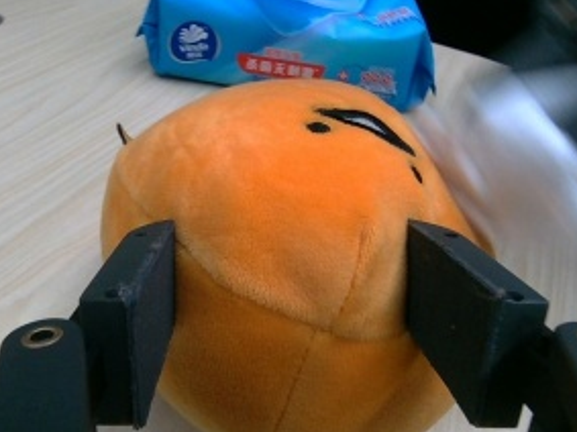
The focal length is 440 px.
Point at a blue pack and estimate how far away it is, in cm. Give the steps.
Position in the image: (233, 31)
Endpoints: (147, 45), (431, 45)
Size in the image = 431 − 147 = 284 px
Real size ≈ 19.8 cm
Distance = focal length × real size / size in the image = 440 × 19.8 / 284 = 30.7 cm
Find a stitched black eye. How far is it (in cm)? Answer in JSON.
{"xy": [319, 127], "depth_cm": 10.2}
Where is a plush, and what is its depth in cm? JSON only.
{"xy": [284, 168], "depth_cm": 9.3}
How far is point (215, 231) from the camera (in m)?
0.09
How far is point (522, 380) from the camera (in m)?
0.07
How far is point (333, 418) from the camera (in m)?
0.09
